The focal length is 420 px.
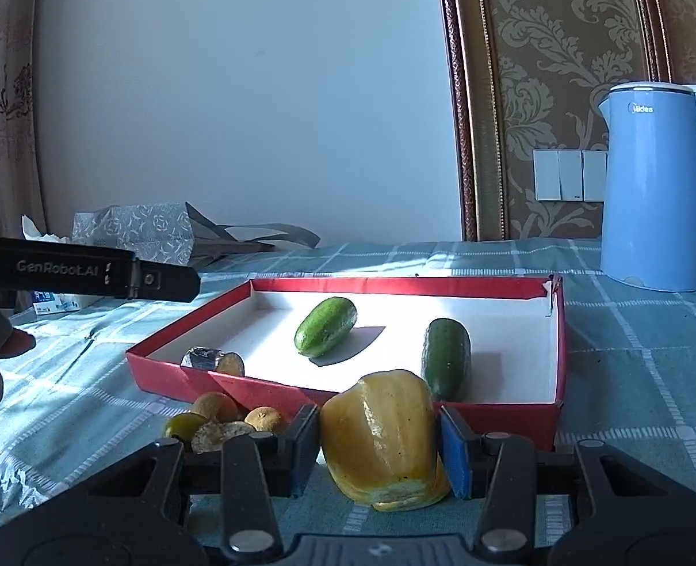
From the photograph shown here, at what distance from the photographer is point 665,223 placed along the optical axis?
1.200ft

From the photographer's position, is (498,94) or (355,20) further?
(355,20)

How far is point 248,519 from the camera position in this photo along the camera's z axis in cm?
6.1

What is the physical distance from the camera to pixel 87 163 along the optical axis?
1039mm

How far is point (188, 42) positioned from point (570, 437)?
3.447 feet

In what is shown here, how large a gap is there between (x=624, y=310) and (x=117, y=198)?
114.8 centimetres

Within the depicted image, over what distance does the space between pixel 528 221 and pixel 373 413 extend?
664 mm

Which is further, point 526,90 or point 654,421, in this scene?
point 526,90

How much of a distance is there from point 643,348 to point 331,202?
66.3 centimetres

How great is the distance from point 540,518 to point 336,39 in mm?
847

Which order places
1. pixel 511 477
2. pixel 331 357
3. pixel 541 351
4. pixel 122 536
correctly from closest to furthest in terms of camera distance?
pixel 122 536 → pixel 511 477 → pixel 541 351 → pixel 331 357

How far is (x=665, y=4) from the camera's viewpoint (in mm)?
526

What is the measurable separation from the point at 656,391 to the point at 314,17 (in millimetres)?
854

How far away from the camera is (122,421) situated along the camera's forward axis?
27.5 centimetres

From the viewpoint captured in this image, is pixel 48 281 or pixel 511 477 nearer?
pixel 511 477

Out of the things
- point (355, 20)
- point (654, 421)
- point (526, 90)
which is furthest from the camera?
point (355, 20)

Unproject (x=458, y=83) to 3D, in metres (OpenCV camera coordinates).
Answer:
(0.179, -0.339, 0.654)

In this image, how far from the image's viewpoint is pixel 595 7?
550mm

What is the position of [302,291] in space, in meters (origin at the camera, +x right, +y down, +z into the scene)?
(-0.047, 0.008, 0.443)

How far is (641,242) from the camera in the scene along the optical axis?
390 mm

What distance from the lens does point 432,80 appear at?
0.717m

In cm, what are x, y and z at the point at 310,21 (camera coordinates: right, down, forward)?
(-8.4, -53.2, 76.1)

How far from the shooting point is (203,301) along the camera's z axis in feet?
1.754
